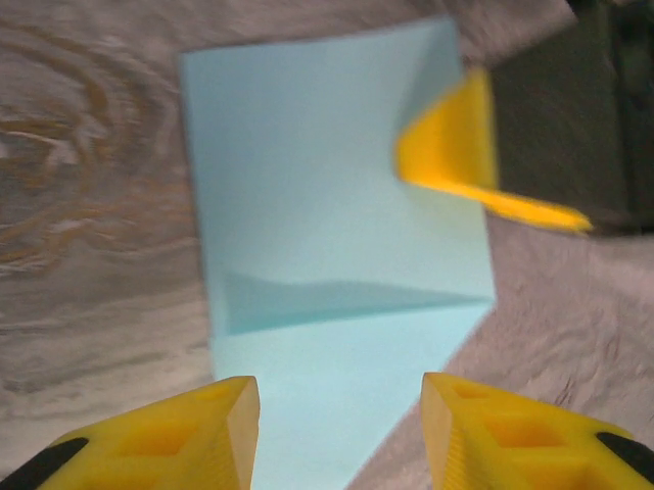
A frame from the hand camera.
<question>Say whether the light-blue paper sheet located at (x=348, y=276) is less than 8 centimetres from the pincer tips. Answer yes or no.</question>
<answer>Yes</answer>
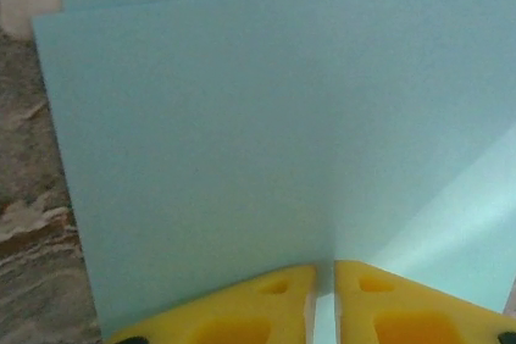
<question>Say whether the light-blue paper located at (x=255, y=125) is less than 9 centimetres from the pincer tips. Answer yes or no.</question>
<answer>Yes</answer>
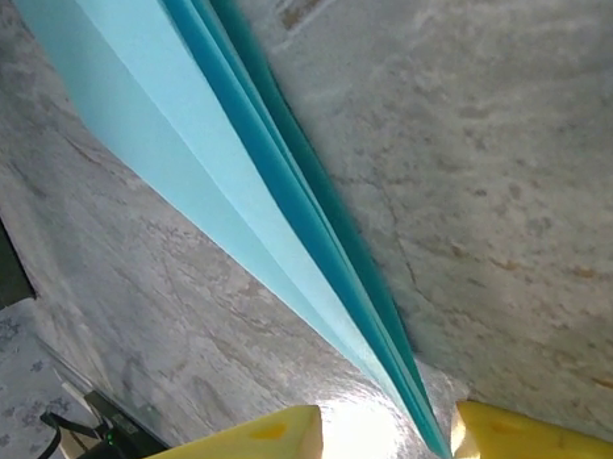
<question>Say whether the light-blue paper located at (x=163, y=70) is less than 20 centimetres from the pincer tips. Answer yes or no.</question>
<answer>Yes</answer>
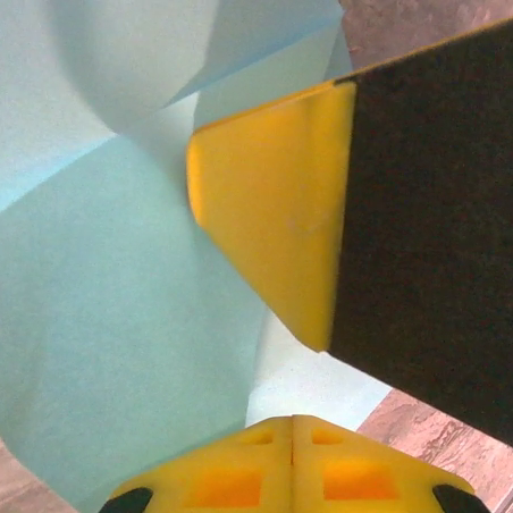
<question>Say whether the light-blue paper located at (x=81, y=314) is less than 10 centimetres from the pincer tips. Answer yes or no.</question>
<answer>Yes</answer>
